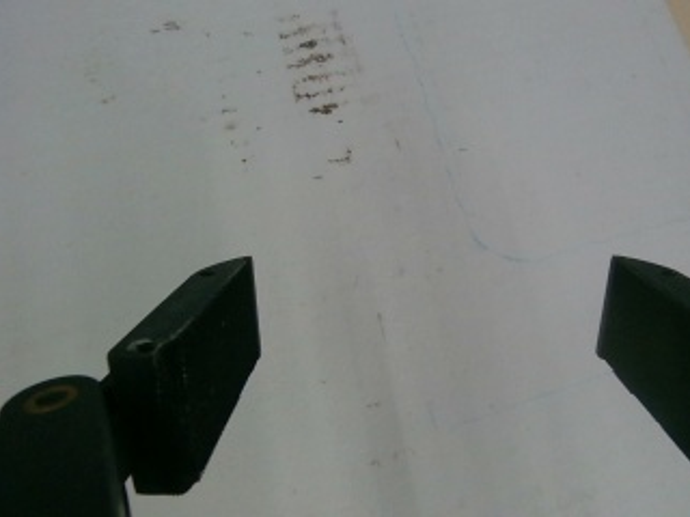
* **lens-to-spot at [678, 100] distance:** 29.9 centimeters.
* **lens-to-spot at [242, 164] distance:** 26.5 centimeters.
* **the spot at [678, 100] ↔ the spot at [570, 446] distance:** 24.2 centimeters.
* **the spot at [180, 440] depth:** 7.1 centimeters.
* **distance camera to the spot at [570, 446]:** 23.7 centimeters.
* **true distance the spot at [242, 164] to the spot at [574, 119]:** 20.8 centimeters.
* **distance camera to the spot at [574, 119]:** 28.8 centimeters.
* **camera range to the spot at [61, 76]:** 27.1 centimeters.
